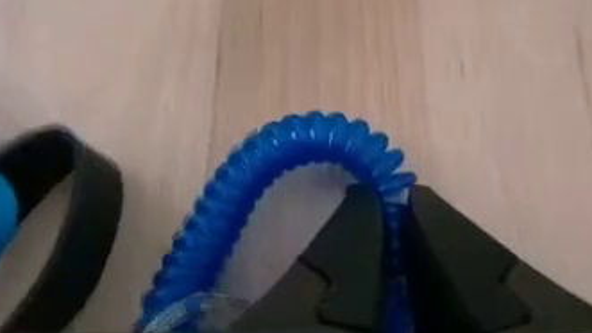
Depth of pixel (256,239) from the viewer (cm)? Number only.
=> 11.6
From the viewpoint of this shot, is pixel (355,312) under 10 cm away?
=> Yep
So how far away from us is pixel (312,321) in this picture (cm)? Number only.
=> 6.1
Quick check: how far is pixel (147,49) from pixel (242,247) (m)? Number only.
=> 0.052
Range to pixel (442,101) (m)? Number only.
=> 0.124
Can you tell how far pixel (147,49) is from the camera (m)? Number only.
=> 0.133
